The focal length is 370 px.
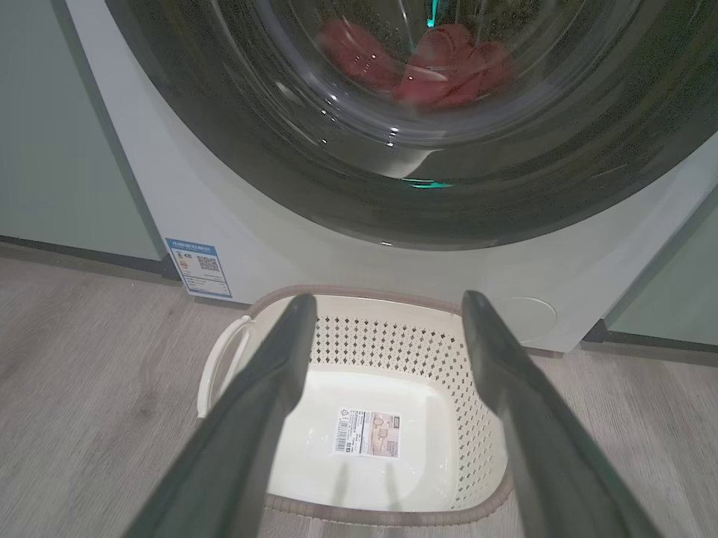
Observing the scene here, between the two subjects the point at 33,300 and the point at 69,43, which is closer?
the point at 69,43

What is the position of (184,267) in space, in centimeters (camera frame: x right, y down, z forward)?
(-26.0, -0.1, 57.8)

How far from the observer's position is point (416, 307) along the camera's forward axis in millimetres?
463

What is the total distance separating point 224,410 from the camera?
74 millimetres

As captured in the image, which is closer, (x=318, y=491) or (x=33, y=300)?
(x=318, y=491)

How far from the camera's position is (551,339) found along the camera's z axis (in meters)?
0.542

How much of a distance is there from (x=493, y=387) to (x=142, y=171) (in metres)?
0.501

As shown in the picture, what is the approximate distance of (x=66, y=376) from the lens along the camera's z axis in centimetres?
55.8

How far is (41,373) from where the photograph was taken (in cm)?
56.1

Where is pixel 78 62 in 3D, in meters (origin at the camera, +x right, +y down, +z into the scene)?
(-0.282, -0.209, 0.393)

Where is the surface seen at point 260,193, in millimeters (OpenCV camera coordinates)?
(-113, -88, 443)

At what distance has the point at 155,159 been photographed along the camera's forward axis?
17.46 inches

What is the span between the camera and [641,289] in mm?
454

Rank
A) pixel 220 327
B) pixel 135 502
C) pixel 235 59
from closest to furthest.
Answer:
1. pixel 235 59
2. pixel 135 502
3. pixel 220 327

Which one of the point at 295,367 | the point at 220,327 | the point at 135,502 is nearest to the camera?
the point at 295,367

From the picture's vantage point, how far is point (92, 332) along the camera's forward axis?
0.614 meters

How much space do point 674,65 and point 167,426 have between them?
26.28 inches

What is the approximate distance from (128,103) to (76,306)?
1.370 feet

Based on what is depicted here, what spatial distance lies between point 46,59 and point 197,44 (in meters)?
0.206

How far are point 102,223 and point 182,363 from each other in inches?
9.16

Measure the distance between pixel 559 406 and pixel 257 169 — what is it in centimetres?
36.6

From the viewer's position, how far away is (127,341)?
23.71 inches
